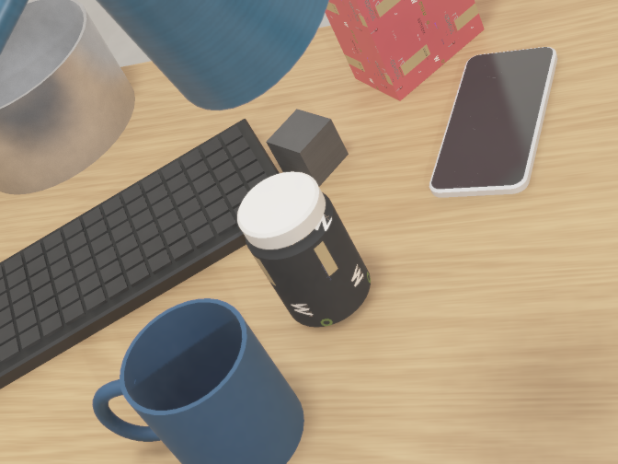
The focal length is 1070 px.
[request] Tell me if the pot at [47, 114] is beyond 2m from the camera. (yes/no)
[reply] No
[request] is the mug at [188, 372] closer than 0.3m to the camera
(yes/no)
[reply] No
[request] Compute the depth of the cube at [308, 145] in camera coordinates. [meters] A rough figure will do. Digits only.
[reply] 0.80
